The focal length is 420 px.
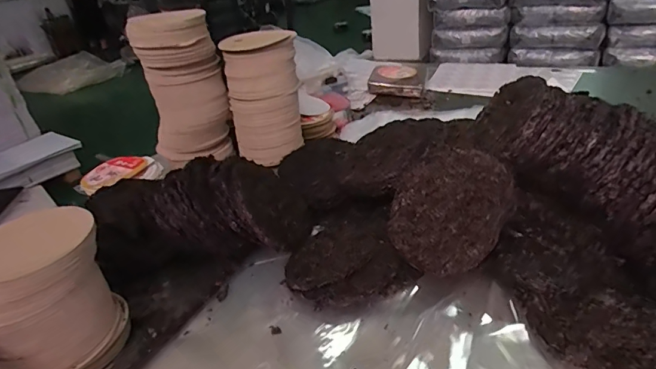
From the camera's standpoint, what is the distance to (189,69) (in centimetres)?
88.4

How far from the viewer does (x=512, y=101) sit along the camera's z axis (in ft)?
2.461

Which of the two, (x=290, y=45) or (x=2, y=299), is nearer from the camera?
(x=2, y=299)

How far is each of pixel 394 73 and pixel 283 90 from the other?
2.113 feet

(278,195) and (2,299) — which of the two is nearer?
(2,299)

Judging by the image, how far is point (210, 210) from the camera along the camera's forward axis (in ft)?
2.356

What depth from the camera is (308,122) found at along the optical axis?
1155 mm

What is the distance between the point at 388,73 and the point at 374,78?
59 mm

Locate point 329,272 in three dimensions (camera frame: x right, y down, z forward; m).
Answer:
(0.002, 0.139, 0.663)

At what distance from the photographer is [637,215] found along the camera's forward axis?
24.42 inches

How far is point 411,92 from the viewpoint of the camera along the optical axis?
1407 mm

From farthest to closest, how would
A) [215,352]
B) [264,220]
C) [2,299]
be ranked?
[264,220] → [215,352] → [2,299]

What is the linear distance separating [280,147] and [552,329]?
639 mm

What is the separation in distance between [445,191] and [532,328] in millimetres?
235

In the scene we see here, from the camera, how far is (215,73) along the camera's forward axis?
2.997ft

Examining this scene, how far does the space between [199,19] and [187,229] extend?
0.428 meters

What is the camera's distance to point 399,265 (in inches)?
26.53

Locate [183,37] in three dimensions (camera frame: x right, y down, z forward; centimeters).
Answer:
(-28.5, -28.9, 83.4)

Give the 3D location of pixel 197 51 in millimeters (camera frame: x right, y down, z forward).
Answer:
(-267, -271, 865)

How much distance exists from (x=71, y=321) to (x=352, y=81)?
1.220 m

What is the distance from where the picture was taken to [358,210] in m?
0.892

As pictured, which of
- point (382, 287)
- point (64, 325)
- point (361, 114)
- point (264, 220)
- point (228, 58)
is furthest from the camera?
point (361, 114)

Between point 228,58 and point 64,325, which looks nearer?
point 64,325
